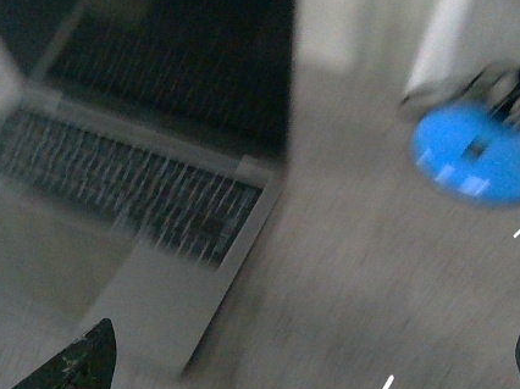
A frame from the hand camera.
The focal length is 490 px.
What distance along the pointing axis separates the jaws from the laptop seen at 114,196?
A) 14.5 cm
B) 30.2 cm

B

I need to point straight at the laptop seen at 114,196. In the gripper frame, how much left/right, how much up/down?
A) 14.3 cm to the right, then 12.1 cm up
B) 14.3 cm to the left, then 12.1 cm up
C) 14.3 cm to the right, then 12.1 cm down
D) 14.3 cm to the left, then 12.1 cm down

D

